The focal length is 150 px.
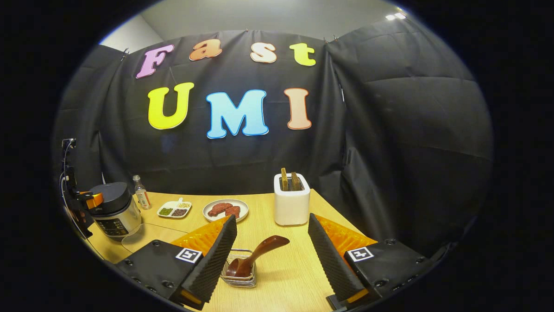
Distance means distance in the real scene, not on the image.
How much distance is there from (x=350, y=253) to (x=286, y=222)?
1.548ft

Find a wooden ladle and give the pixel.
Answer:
(239, 275)

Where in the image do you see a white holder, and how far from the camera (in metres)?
(292, 200), 0.458 metres

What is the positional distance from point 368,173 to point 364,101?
50.2 cm

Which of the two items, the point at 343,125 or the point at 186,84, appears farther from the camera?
the point at 343,125

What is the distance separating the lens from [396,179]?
57.1 cm

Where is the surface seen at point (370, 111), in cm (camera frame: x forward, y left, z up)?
(70.5, -55.4, 29.8)

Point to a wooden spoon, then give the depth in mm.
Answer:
(257,254), 209 mm

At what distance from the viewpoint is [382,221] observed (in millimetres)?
606

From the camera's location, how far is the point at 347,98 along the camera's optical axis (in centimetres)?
85.9

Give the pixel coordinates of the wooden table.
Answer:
(289,281)

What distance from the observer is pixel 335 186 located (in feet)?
3.150

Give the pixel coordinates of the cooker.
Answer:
(113, 208)

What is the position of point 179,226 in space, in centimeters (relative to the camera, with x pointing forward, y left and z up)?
(43.8, 39.6, -32.7)

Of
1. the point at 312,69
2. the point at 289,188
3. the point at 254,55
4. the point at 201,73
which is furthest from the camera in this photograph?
the point at 312,69

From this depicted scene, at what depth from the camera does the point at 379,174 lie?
0.683 m

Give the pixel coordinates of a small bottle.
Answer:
[139, 193]

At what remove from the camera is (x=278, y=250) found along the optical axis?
358mm

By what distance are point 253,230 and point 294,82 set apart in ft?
3.327

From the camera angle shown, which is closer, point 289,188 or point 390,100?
point 289,188

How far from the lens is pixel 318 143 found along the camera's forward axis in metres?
0.996

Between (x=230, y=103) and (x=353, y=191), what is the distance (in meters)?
0.988

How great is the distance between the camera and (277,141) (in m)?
0.924
